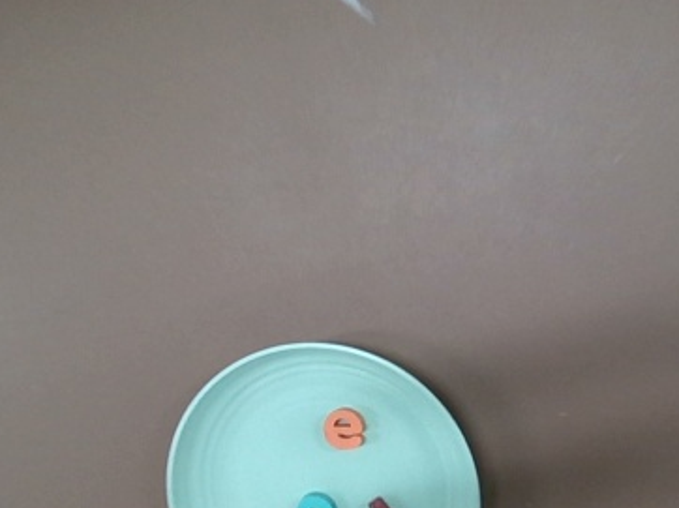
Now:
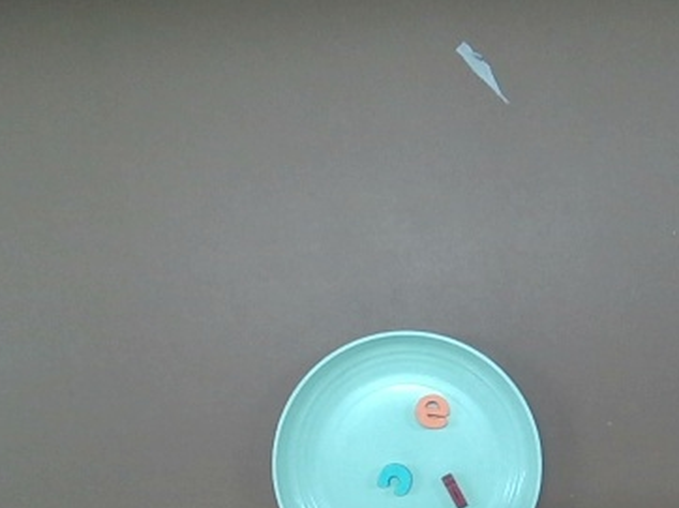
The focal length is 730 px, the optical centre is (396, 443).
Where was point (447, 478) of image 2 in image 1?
[375, 503]
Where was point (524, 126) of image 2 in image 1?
[400, 48]
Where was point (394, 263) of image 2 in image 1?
[271, 255]
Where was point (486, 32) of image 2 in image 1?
out of view
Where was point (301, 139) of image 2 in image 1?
[131, 118]
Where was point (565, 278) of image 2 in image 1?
[483, 241]
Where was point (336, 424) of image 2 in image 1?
[239, 456]
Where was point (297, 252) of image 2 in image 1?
[156, 259]
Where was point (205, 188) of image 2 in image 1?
[36, 199]
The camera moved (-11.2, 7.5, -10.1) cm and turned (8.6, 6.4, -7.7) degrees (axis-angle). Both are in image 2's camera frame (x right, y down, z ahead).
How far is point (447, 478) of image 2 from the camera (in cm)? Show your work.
Match in image 1: (375, 503)
Lens distortion: small
Without the rotation = (375, 503) rotated by (-8.6, -6.4, 7.7) degrees = (276, 607)
Shift in x = 276 - 447 = -171 px
Pixels from centre = 276 - 396 = -120 px
Depth = (focal length · move right - pixels from centre · move ahead) / shift = (730 · (-11.2) - (-120) · (-10.1)) / (-171) = (-8176 - 1212) / (-171) = -9388 / (-171) = 54.9 cm
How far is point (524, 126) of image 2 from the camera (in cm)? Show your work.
Match in image 1: (400, 48)
Lens distortion: small
Without the rotation = (400, 48) rotated by (-8.6, -6.4, 7.7) degrees = (363, 178)
Shift in x = 363 - 524 = -161 px
Pixels from centre = 363 - 396 = -33 px
Depth = (focal length · move right - pixels from centre · move ahead) / shift = (730 · (-11.2) - (-33) · (-10.1)) / (-161) = (-8176 - 333.3) / (-161) = -8509.3 / (-161) = 52.9 cm
